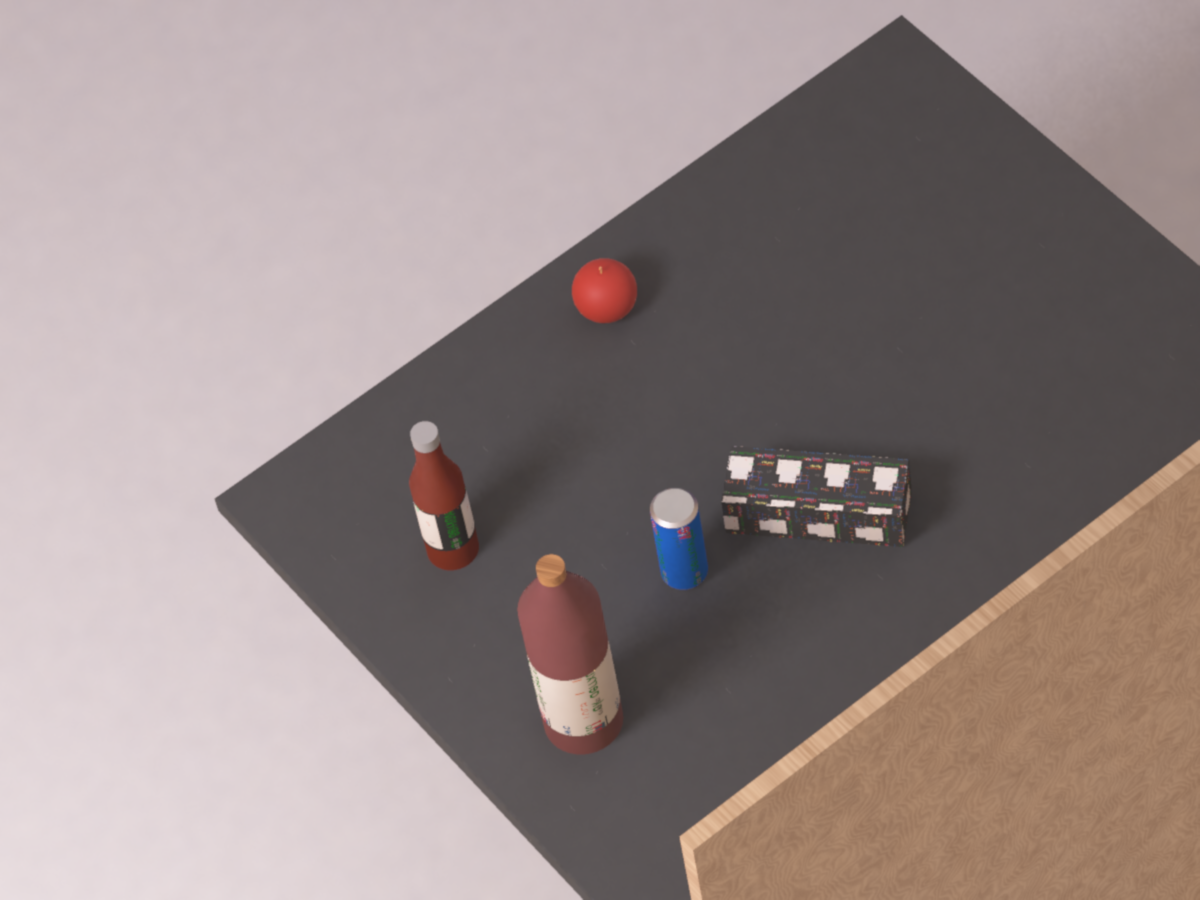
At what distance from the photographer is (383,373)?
224.64 inches

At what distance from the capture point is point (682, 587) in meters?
4.66

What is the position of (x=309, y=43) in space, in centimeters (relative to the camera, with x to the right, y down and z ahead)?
(-42.1, -59.0, 605.6)

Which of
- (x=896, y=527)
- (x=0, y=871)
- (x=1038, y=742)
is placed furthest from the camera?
(x=0, y=871)

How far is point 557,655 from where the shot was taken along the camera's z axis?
14.410 feet

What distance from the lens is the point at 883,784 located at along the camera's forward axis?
4143 mm

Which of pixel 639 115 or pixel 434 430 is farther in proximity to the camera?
pixel 639 115

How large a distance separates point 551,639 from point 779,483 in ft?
1.36

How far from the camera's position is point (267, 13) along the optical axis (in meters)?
6.10

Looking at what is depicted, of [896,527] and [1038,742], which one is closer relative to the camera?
[1038,742]

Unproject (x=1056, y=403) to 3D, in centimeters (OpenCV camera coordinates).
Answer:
(52.0, -5.3, 475.5)

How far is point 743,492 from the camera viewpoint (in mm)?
4654

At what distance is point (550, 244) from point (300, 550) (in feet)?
3.79

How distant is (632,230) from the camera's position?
16.279ft

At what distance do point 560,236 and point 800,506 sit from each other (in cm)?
125.6

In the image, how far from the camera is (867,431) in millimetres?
4762

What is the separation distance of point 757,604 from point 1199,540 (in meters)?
0.59
